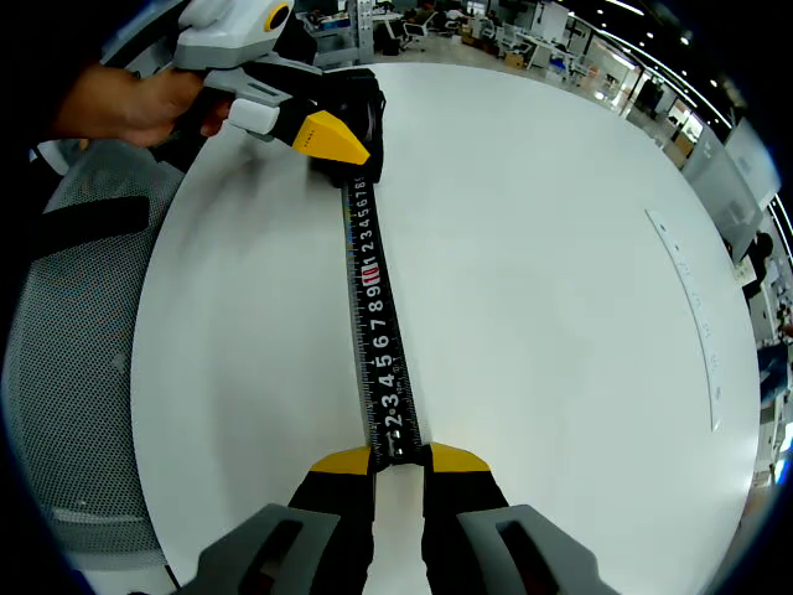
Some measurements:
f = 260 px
Input: For this image, determine the depth of the case. Measure in mm.
Output: 141 millimetres.
Input: How wide must the gripper open to fit around the blade, in mm?
Output: 21 millimetres.
Input: Depth estimate for the blade, please. Measure in mm.
Output: 129 millimetres.
